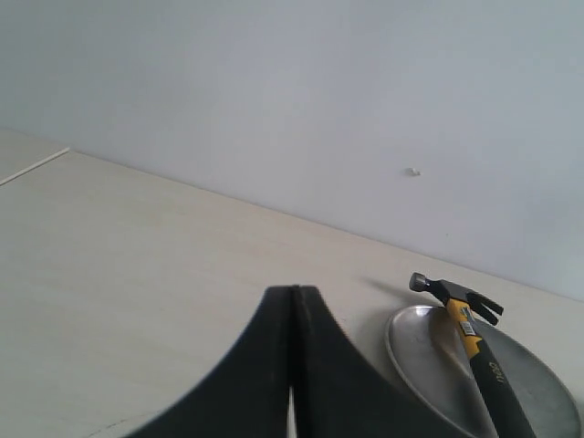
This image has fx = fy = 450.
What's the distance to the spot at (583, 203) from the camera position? Roughly 0.633 m
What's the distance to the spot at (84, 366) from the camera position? Roughly 0.356 m
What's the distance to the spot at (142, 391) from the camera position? Roughly 0.350 m
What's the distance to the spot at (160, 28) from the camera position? Roughly 0.595 m
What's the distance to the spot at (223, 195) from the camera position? Roughly 0.707 m
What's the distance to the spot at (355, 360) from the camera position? Roughly 0.081 m
